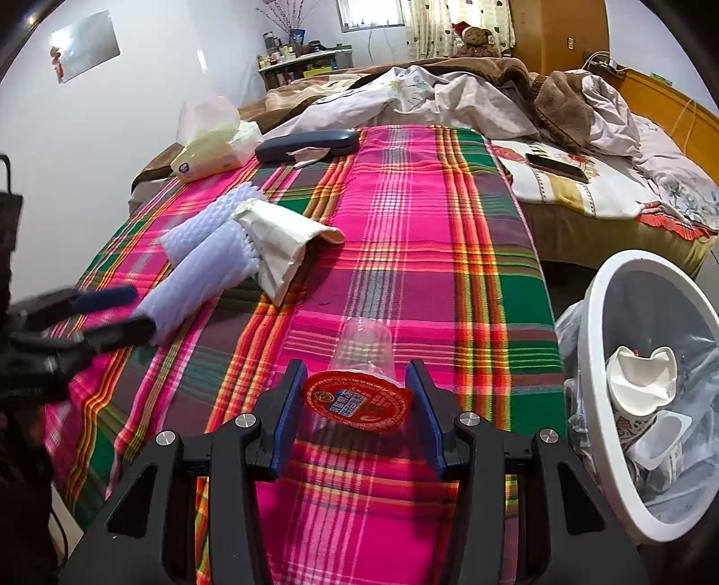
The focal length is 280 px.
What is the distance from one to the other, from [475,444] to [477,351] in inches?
3.03

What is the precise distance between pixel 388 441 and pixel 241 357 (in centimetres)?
9.6

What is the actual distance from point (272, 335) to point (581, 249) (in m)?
0.606

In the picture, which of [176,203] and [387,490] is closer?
[387,490]

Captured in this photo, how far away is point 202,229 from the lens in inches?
8.52

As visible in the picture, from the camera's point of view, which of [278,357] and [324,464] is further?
[278,357]

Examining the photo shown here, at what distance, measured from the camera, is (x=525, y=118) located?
20.38 inches

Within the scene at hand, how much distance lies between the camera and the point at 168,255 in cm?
20.5

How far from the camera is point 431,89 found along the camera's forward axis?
0.520 metres

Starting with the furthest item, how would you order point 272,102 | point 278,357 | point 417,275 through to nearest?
1. point 272,102
2. point 417,275
3. point 278,357

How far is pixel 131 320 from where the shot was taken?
113 mm

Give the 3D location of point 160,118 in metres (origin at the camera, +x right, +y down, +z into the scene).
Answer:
(-1.105, -1.030, 1.040)

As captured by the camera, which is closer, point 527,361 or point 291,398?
point 291,398

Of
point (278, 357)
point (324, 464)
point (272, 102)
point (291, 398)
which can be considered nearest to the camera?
point (291, 398)

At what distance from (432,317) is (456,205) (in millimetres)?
115

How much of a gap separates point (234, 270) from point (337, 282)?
0.069 m

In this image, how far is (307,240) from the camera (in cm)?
16.1

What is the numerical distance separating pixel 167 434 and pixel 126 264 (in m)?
0.311

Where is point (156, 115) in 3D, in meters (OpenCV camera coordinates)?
(-1.114, -1.032, 1.005)

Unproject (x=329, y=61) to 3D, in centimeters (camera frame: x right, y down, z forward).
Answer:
(-19.2, -193.2, 164.4)

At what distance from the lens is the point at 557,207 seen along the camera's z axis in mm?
400

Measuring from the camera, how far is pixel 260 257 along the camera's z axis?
6.78 inches

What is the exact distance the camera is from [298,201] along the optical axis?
254 mm
